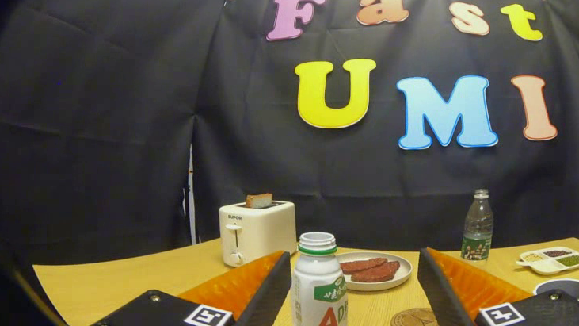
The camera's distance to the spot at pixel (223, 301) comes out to 96 millimetres.
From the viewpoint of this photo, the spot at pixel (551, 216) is 536 millimetres away.
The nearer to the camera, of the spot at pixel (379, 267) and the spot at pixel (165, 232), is the spot at pixel (379, 267).
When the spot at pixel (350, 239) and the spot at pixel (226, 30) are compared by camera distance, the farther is the spot at pixel (226, 30).
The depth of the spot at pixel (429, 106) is 775 millimetres.
